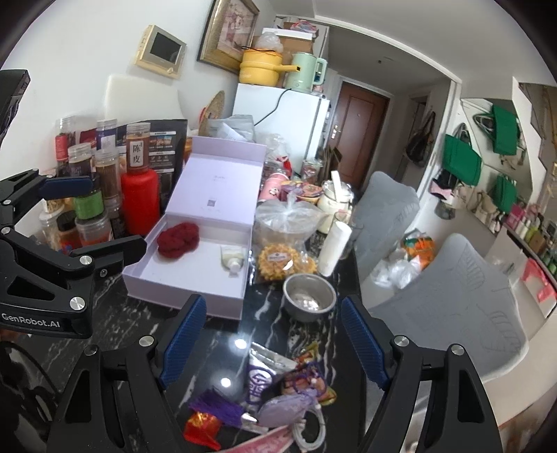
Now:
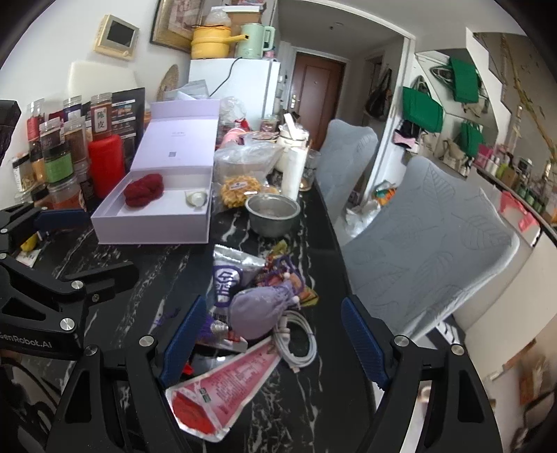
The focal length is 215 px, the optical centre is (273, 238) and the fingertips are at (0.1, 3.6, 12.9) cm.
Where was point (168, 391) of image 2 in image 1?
out of view
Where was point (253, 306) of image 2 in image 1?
[281, 413]
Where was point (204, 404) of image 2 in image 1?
out of view
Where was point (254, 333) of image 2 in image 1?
[276, 424]
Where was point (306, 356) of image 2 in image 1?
[314, 442]
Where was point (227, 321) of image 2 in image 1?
[255, 416]
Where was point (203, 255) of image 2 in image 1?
[235, 334]
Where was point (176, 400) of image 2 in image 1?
out of view
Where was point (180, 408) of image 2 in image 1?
out of view
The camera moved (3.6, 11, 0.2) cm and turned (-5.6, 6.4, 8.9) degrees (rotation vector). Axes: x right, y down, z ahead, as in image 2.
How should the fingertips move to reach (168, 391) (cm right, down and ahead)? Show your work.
In image 1: out of view, so can't triangulate
Estimated depth ≈ 15.4 cm
Right of the camera ≈ -10.4 cm
Down from the camera ≈ 15.2 cm
From the fingertips = (right, down, depth) - fingertips = (-10.4, 15.2, 15.4) - (0.1, 3.6, 12.9) = (-10.5, 11.6, 2.5) cm
Between the fingers? no
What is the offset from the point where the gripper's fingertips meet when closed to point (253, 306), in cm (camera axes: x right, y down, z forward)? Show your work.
In image 1: (281, 413)
Lens distortion: too large to triangulate
Estimated depth ≈ 19.9 cm
Right of the camera ≈ -2.0 cm
Down from the camera ≈ 6.6 cm
From the fingertips = (right, down, depth) - fingertips = (-2.0, 6.6, 19.9) - (0.1, 3.6, 12.9) = (-2.1, 3.0, 7.0) cm
Between the fingers? no
